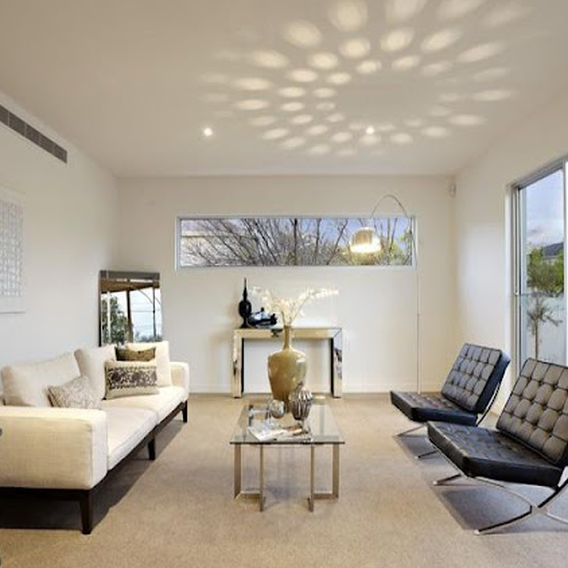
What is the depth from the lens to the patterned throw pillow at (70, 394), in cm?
312.9
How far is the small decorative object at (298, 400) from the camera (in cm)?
319.3
